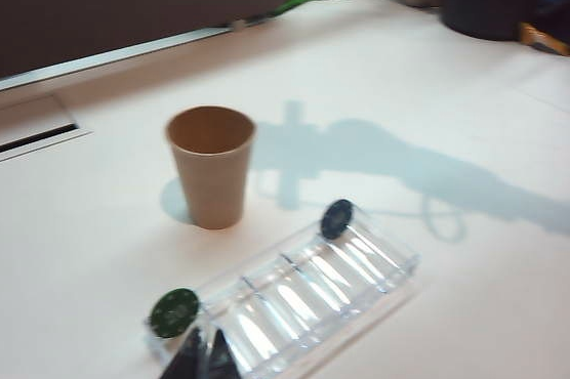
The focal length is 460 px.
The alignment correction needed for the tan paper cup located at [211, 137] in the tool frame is 3 cm to the left and 11 cm down.
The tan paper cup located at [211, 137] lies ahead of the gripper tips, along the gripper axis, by 31 cm.
